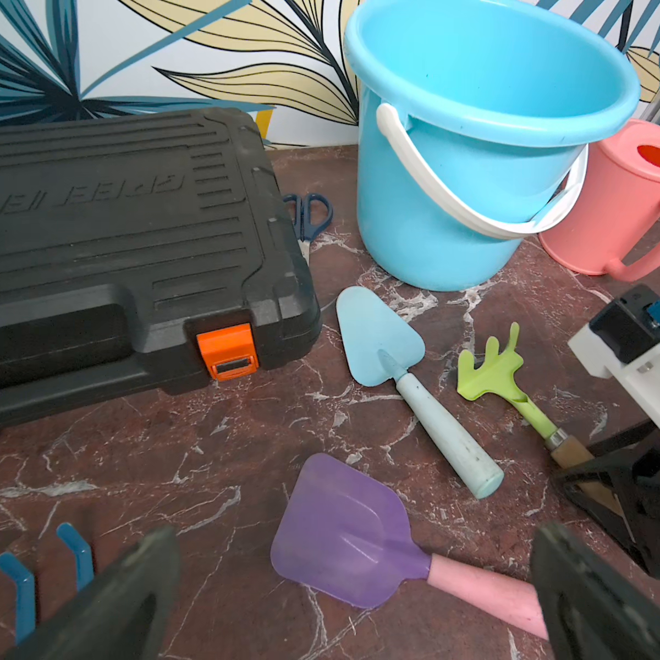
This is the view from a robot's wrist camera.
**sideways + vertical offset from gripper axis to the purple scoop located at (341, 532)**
Left: 0.3 inches; down: 5.5 inches.

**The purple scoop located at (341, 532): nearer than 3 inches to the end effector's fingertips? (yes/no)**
No.

